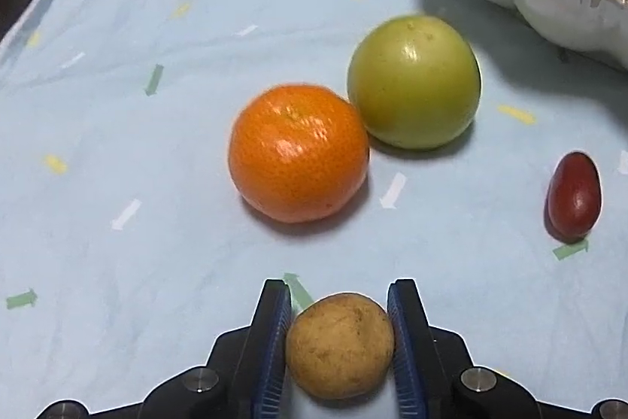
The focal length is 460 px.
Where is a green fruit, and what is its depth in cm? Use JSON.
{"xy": [412, 73], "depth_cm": 14.2}
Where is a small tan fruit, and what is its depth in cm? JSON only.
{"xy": [341, 341], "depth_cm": 9.8}
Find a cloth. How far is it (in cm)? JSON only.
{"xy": [90, 247], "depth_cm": 14.5}
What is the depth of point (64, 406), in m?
0.063
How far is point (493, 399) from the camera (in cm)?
6.9
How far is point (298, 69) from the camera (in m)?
0.195
